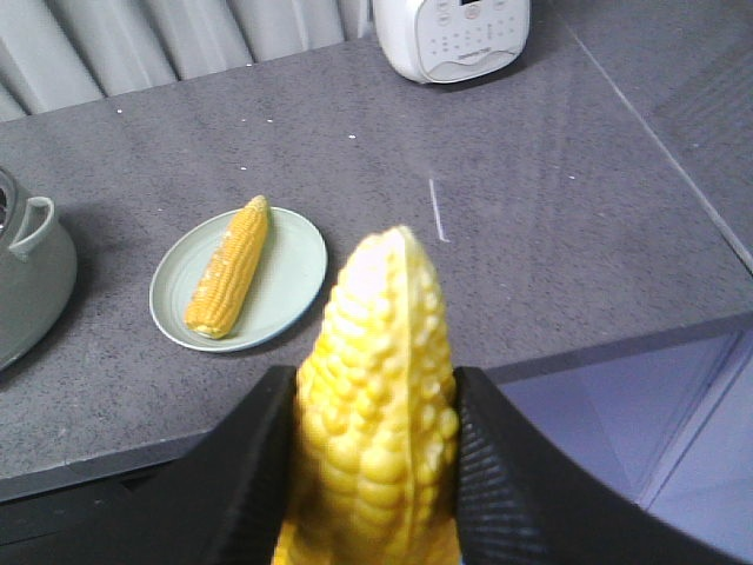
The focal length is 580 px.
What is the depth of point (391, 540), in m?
0.10
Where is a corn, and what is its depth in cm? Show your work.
Location: (215, 305)
Edges: (212, 256), (252, 274)
Apparent size = sqrt((252 - 212)^2 + (274 - 256)^2) = 44 px
True size: about 4.6 cm
Distance from the camera = focal length * true size / apparent size = 580 * 4.6 / 44 = 60.6 cm
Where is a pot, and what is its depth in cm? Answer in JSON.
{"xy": [38, 252], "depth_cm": 59.9}
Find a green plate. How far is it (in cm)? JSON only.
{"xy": [288, 276], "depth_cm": 62.8}
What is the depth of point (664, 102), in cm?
71.5
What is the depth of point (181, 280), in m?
0.65
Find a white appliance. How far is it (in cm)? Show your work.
Location: (432, 40)
Edges: (379, 41), (525, 41)
Apparent size = 525 - 379 = 146 px
True size: about 19.9 cm
Distance from the camera = focal length * true size / apparent size = 580 * 19.9 / 146 = 79.1 cm
